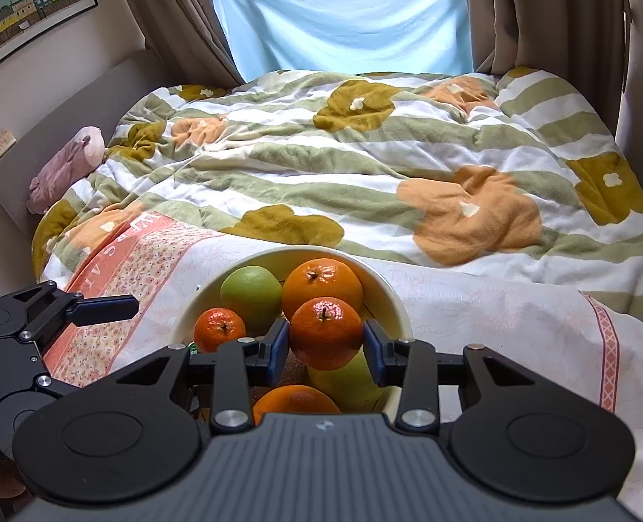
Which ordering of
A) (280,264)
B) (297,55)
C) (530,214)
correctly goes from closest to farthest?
(280,264) < (530,214) < (297,55)

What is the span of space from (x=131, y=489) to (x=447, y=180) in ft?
2.206

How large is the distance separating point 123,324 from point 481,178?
2.183 ft

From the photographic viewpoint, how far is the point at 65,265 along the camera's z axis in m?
0.704

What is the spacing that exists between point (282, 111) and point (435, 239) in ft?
2.255

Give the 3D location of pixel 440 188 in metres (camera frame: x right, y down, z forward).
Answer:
(0.231, -0.141, 0.578)

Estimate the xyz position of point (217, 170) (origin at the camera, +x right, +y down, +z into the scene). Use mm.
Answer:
(-298, -257, 850)

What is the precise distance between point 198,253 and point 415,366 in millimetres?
333

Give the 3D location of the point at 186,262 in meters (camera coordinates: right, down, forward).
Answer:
(-0.161, 0.003, 0.358)

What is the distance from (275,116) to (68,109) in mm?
967

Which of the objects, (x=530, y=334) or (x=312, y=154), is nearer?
(x=530, y=334)

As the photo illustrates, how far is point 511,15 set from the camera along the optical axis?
60.7 centimetres

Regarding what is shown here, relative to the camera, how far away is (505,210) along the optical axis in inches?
19.51

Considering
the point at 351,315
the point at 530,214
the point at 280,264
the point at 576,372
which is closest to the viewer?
the point at 351,315

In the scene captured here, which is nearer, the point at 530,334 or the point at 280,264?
the point at 530,334

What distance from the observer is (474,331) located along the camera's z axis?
0.228 meters

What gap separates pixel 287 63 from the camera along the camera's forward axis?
1.331 meters

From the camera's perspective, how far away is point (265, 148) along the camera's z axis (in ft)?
2.639

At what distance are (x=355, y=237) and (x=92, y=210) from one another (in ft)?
2.860

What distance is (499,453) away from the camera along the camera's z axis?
4.3cm

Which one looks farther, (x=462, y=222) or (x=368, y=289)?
(x=462, y=222)

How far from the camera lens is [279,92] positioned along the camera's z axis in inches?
41.61

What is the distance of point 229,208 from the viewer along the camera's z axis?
0.736 metres
